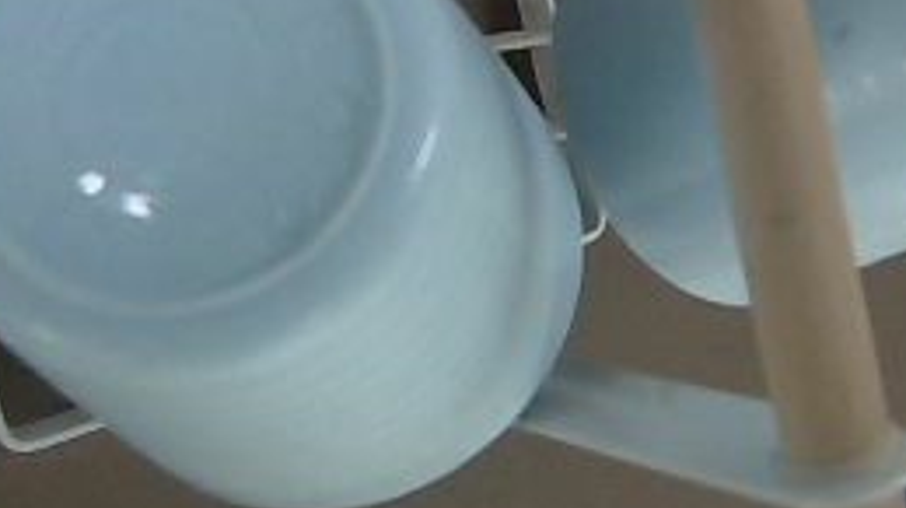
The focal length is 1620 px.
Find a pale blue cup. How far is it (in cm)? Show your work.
Position in the image: (225, 166)
Edge pixels: (30, 362), (455, 7)
Apparent size = √((455 - 30)² + (362 - 7)²) = 554 px
True size ≈ 5.5 cm
Distance from the camera = focal length · true size / apparent size = 1620 · 5.5 / 554 = 16.1 cm
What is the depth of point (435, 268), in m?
0.17
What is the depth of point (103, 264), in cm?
15.8
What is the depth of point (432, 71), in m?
0.17
